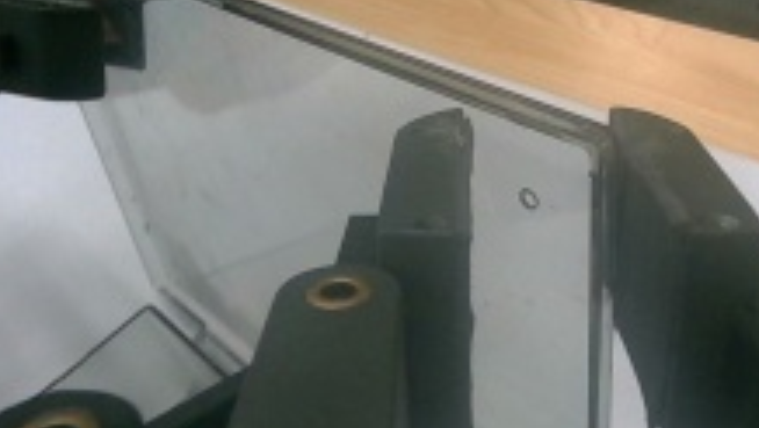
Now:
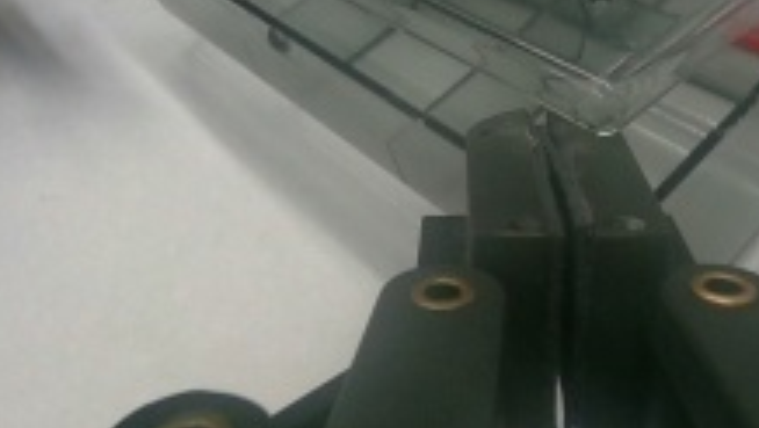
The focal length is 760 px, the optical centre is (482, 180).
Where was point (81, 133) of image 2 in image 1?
out of view
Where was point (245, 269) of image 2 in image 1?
out of view
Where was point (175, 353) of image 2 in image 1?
out of view
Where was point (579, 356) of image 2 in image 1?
on the gripper
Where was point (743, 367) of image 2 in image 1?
on the gripper
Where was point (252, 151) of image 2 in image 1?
out of view
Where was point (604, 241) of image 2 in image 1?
on the gripper
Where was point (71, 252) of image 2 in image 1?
out of view
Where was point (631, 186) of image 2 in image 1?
on the gripper
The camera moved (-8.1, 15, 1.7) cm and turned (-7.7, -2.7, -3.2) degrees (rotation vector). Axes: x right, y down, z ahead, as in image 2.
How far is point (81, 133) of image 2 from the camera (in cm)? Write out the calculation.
In image 1: out of view, so can't triangulate
Depth ≈ 22.1 cm
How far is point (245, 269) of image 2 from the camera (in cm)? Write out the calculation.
In image 1: out of view, so can't triangulate
Depth ≈ 17.5 cm
